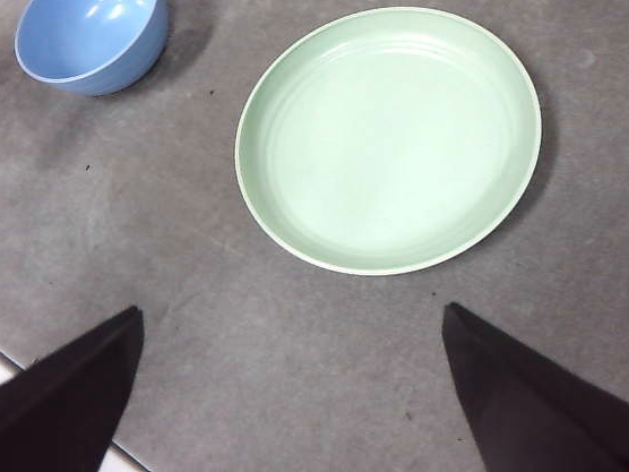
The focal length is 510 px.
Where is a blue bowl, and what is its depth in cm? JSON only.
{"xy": [93, 23], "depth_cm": 48.3}
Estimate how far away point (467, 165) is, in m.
0.333
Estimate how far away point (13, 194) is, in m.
0.443
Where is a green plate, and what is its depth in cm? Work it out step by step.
Location: (388, 138)
Edges: (235, 141), (541, 141)
Apparent size = 541 - 235 = 306 px
True size ~ 19.8 cm
Distance = focal length * true size / apparent size = 510 * 19.8 / 306 = 33.0 cm
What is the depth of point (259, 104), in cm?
37.7
